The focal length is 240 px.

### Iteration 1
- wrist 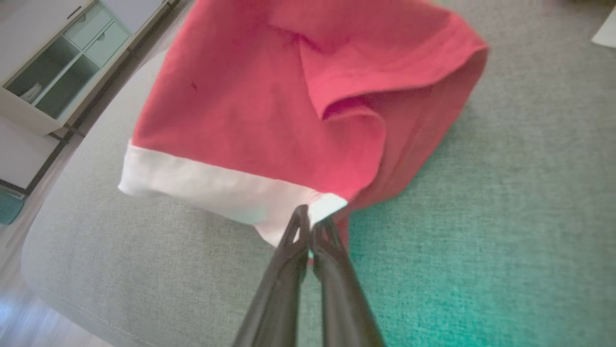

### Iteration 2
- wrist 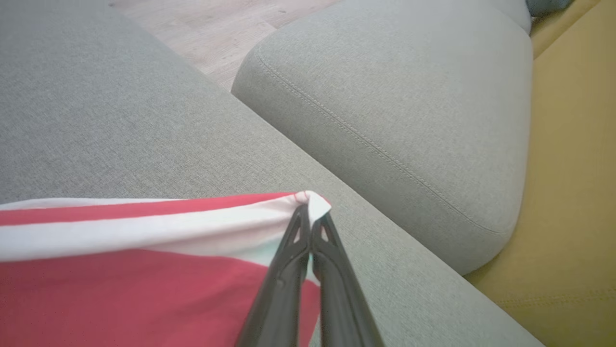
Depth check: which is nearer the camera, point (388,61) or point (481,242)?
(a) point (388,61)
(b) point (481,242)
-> b
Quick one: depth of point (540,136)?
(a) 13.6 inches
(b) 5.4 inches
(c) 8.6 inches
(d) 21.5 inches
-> d
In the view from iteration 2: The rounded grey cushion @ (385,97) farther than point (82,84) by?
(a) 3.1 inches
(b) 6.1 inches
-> b
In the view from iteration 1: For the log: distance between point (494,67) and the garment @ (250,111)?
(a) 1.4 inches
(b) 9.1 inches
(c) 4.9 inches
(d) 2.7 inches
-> c
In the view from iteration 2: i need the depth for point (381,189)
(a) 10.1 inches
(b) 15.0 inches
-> b
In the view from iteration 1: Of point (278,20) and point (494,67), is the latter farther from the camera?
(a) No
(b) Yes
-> b
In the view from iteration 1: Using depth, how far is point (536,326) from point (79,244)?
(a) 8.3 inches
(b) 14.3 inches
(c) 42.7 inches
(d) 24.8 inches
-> b
